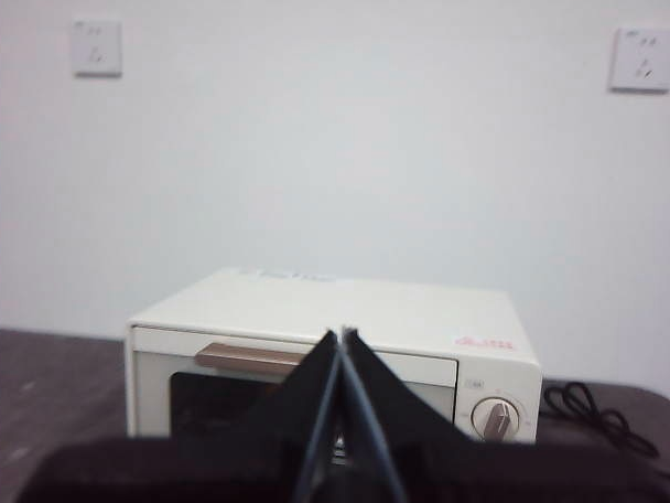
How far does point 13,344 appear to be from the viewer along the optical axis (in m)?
0.892

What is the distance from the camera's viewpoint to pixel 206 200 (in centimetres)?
85.4

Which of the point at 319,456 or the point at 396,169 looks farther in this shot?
the point at 396,169

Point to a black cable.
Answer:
(584, 407)

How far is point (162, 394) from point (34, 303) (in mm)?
620

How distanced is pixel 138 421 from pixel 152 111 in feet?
1.793

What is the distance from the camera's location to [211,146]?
0.834 metres

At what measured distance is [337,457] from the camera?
1.433ft

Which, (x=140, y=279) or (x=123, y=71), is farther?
(x=140, y=279)

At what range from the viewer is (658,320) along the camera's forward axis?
2.578 ft

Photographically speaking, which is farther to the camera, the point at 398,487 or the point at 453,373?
the point at 453,373

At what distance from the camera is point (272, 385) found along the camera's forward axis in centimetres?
44.3

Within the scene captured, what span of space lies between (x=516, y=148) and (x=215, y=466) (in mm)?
790

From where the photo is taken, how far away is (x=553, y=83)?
29.06 inches

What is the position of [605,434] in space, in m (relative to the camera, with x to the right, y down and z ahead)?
(0.355, 0.239, 0.650)

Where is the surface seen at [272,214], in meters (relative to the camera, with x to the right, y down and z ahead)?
(-0.106, -0.063, 0.843)

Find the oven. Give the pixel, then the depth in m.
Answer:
[347, 312], 0.488 m

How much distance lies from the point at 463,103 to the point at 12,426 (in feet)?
2.507

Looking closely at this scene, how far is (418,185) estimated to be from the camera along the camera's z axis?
0.797 meters
